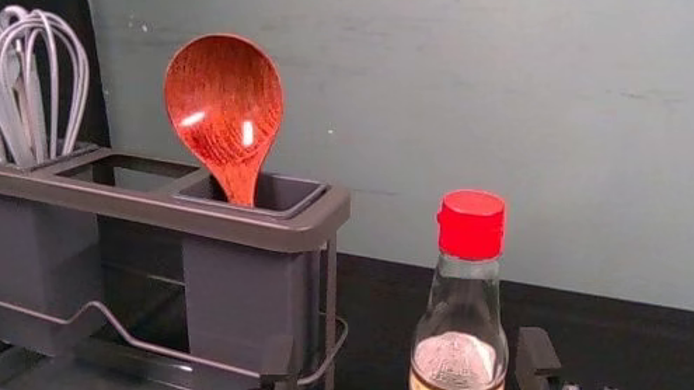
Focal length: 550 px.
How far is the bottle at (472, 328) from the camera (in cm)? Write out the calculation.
Real size ≈ 4.1 cm
Opposite edges: (417, 323), (505, 332)
Apparent size = √((505 - 417)² + (332 - 323)²) = 88 px
Depth = focal length · real size / apparent size = 550 · 4.1 / 88 = 25.6 cm
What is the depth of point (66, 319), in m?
0.323
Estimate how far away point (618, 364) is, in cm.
40.7
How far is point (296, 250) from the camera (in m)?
0.238
